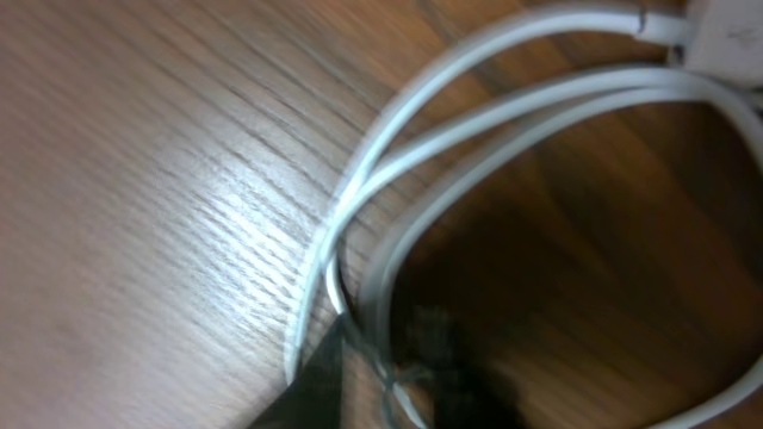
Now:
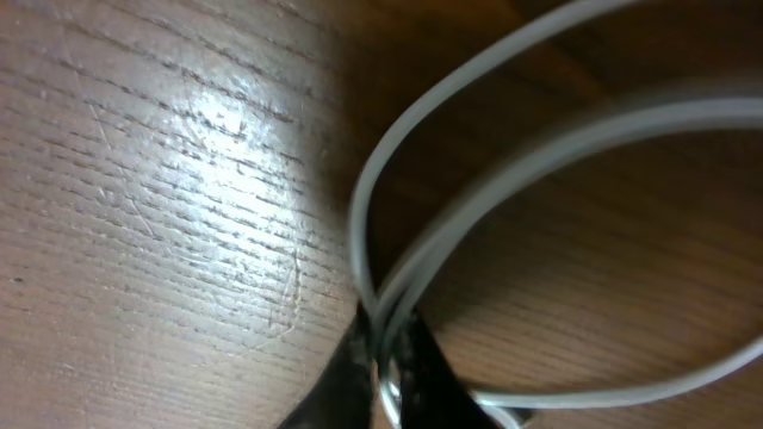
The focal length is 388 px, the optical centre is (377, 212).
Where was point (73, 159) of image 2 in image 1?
[203, 209]
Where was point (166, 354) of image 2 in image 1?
[194, 381]
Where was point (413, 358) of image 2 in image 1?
on the gripper
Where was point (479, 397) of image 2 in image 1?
out of view
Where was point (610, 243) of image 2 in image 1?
[595, 390]
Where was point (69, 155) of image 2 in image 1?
[202, 206]
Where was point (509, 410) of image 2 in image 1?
out of view
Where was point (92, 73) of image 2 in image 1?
[245, 159]
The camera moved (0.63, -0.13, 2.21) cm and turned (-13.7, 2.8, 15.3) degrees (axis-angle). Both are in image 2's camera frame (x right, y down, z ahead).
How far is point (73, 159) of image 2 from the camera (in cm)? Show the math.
Same point in image 1: (203, 209)
Lens distortion: small
With the camera's turn undone = (203, 209) rotated by (13.7, -2.8, -15.3) degrees = (170, 166)
Shift in x = 170 − 73 = 97 px
Pixels from centre = 170 − 377 = -207 px
Depth = (focal length × move right − pixels from centre × move ahead) / shift = (388 × 0.63 − (-207) × 2.21) / 97 = (244.44 − (-457.47)) / 97 = 701.91 / 97 = 7.2 cm
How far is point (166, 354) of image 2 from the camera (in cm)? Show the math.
Same point in image 1: (194, 381)
Lens distortion: small
With the camera's turn undone = (194, 381) rotated by (13.7, -2.8, -15.3) degrees = (223, 323)
Shift in x = 223 − 166 = 57 px
Pixels from centre = 223 − 377 = -154 px
Depth = (focal length × move right − pixels from centre × move ahead) / shift = (388 × 0.63 − (-154) × 2.21) / 57 = (244.44 − (-340.34)) / 57 = 584.78 / 57 = 10.3 cm
